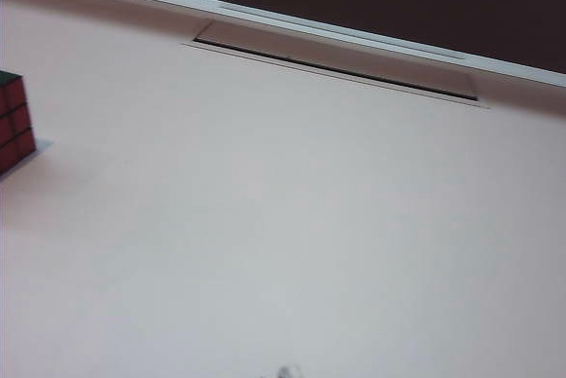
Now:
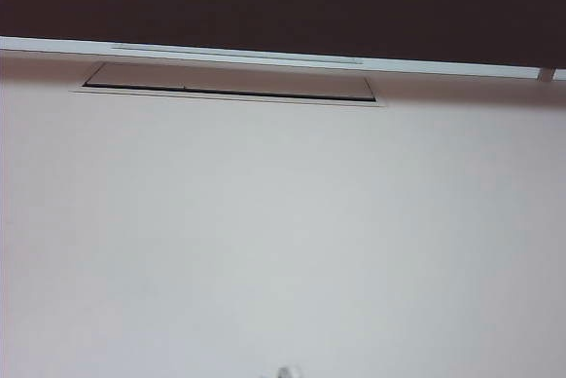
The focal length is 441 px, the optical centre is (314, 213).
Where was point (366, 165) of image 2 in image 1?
[463, 164]
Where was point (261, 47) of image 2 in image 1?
[365, 27]
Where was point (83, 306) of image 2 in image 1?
[192, 250]
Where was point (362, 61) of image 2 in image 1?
[463, 57]
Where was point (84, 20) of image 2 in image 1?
out of view
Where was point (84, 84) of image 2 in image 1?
[194, 38]
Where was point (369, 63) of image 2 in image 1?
[470, 60]
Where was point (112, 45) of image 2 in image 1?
[220, 4]
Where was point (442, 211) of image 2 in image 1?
[541, 225]
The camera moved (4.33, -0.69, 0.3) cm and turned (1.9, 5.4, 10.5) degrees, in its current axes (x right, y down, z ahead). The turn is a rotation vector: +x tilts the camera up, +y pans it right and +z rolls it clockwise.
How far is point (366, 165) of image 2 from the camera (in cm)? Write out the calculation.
Match in image 1: (463, 164)
Lens distortion: small
Without the rotation = (463, 164) rotated by (-1.9, -5.4, -10.5) degrees = (408, 158)
Disparity in x = 408 - 366 = 42 px
Pixels from centre = 408 - 314 = 94 px
Depth = (focal length · move right - pixels from centre · move ahead) / disparity = (441 · 4.33 - 94 · 0.3) / 42 = (1909.53 - 28.2) / 42 = 1881.33 / 42 = 44.8 cm
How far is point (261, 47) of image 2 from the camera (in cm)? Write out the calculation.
Match in image 1: (365, 27)
Lens distortion: small
Without the rotation = (365, 27) rotated by (-1.9, -5.4, -10.5) degrees = (290, 42)
Disparity in x = 290 - 261 = 29 px
Pixels from centre = 290 - 314 = -24 px
Depth = (focal length · move right - pixels from centre · move ahead) / disparity = (441 · 4.33 - (-24) · 0.3) / 29 = (1909.53 - (-7.2)) / 29 = 1916.73 / 29 = 66.1 cm
